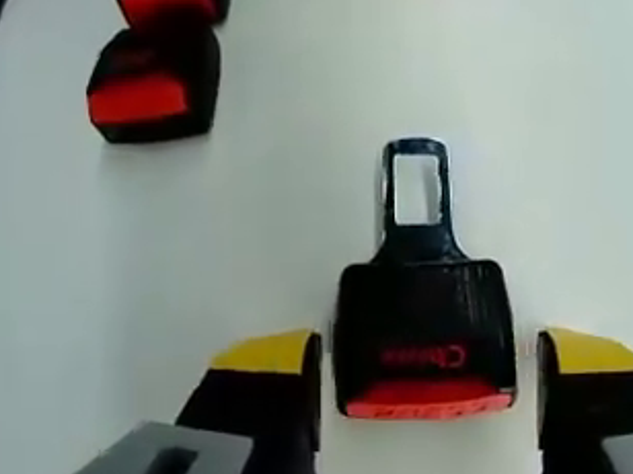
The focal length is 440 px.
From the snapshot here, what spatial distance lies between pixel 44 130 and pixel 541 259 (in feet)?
0.738

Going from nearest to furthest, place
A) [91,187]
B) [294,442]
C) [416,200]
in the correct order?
1. [294,442]
2. [416,200]
3. [91,187]

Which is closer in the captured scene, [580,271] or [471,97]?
[580,271]

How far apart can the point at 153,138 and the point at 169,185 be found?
1.9 centimetres

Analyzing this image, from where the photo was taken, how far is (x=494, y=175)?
141mm

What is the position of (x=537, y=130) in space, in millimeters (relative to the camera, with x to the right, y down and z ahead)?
(81, -38, 142)

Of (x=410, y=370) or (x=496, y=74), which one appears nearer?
(x=410, y=370)

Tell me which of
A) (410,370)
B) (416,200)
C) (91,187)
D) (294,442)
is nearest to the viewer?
(294,442)

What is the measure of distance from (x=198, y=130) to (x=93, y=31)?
0.110 m

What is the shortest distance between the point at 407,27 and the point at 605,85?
8.8 cm

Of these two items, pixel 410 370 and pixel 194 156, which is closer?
pixel 410 370

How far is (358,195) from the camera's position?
148 mm

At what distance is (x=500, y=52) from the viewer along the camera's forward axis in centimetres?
15.3

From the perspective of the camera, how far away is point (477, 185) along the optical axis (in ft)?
0.465

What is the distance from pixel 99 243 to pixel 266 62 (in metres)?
0.101

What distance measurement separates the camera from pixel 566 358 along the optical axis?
0.087 m

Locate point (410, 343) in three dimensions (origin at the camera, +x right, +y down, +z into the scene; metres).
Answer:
(0.023, 0.028, 0.110)

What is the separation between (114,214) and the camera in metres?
0.163

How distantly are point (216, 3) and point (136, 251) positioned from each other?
0.102 m

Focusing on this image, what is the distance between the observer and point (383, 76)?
0.519 ft

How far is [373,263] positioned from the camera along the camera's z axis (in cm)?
12.6

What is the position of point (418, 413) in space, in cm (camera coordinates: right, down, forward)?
(2.5, 4.8, 10.8)

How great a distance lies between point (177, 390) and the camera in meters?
0.142
